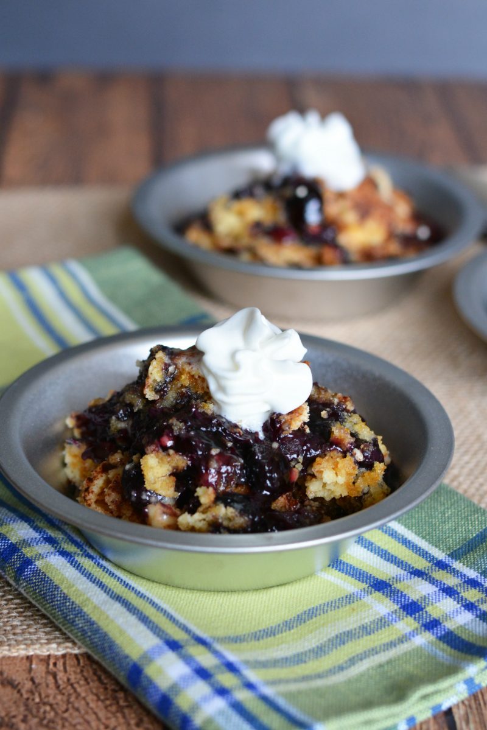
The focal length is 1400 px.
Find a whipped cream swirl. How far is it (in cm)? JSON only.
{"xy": [253, 368], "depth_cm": 38.6}
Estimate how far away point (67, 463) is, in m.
0.42
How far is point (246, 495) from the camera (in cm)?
38.7
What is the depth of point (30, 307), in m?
0.55
